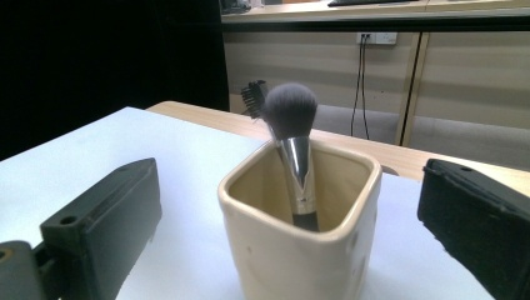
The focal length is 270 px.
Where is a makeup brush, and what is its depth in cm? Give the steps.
Pixel: (289, 105)
Opposite edges: (289, 84), (290, 205)
Size in the image = sqrt((290 - 289)**2 + (205 - 84)**2) = 121 px
Physical size ~ 8.1 cm
Depth = focal length * physical size / size in the image = 270 * 8.1 / 121 = 18.1 cm
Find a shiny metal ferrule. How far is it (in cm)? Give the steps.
Pixel: (293, 146)
Opposite edges: (293, 137), (303, 213)
Size in the image = sqrt((303 - 293)**2 + (213 - 137)**2) = 77 px
Physical size ~ 5.0 cm
Depth = focal length * physical size / size in the image = 270 * 5.0 / 77 = 17.5 cm
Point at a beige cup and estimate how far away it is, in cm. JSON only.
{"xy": [296, 264], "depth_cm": 13.6}
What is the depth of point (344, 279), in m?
0.143
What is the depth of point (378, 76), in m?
1.317
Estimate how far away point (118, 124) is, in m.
0.535
